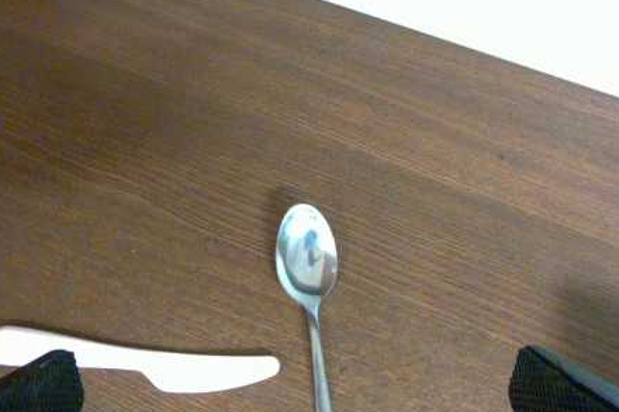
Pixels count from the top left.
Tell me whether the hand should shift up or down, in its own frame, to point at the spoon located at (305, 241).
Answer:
down
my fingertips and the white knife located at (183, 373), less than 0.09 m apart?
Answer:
Nope.
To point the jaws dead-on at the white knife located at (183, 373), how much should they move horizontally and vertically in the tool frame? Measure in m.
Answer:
0.070 to the left and 0.137 down
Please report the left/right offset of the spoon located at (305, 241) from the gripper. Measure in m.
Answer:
0.004 to the right
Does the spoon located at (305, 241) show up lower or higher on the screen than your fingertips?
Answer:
Higher.
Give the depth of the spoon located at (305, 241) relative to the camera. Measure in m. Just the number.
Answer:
0.296
